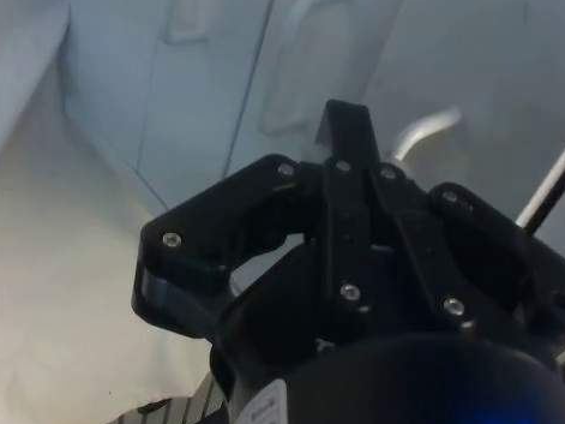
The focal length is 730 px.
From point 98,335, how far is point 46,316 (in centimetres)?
9.9

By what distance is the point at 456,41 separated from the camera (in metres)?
0.260

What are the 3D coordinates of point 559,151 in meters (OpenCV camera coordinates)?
(0.089, -0.019, 0.243)

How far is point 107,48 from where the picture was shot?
1.484ft

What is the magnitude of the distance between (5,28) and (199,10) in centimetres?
15.5

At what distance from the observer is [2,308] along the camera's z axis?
627mm

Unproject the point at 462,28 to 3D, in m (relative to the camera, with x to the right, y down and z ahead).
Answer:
(0.061, -0.062, 0.257)

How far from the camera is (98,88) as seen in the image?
1.569 feet

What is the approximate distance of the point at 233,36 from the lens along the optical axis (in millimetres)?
354

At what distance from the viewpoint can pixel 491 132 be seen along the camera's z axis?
0.260 metres

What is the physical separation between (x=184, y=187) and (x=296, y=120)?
12.4cm

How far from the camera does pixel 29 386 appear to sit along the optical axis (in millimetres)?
738

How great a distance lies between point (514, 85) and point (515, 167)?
2.8 cm

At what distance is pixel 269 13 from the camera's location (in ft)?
1.083

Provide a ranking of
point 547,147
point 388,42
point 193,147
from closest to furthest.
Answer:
1. point 547,147
2. point 388,42
3. point 193,147

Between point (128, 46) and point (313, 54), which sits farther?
point (128, 46)

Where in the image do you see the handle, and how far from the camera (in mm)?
[424, 130], 267 mm

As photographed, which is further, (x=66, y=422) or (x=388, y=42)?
(x=66, y=422)
